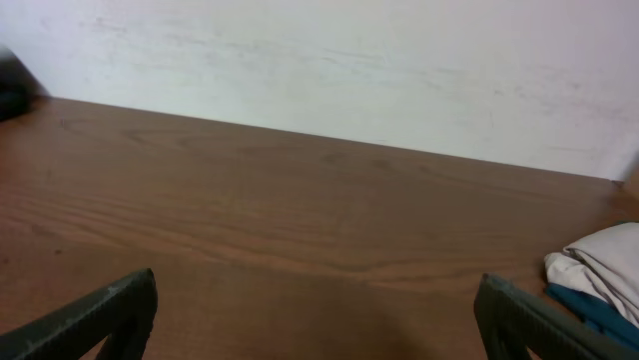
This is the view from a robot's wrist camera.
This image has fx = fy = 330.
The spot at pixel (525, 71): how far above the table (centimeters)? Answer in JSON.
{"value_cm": 17.1}
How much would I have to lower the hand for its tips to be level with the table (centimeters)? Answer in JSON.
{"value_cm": 17.0}
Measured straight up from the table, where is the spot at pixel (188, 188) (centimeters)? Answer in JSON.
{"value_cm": 0.0}
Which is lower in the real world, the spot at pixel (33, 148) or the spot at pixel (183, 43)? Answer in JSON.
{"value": "spot at pixel (33, 148)"}
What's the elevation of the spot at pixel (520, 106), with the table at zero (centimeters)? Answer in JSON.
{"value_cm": 11.3}
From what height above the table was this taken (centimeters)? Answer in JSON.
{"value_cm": 24.8}
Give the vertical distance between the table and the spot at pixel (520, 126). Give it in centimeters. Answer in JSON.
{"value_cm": 7.8}
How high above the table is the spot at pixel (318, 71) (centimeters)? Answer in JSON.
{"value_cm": 11.9}
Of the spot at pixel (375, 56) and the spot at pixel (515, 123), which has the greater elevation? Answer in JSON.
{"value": "spot at pixel (375, 56)"}
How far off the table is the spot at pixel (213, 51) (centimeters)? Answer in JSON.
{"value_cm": 12.6}
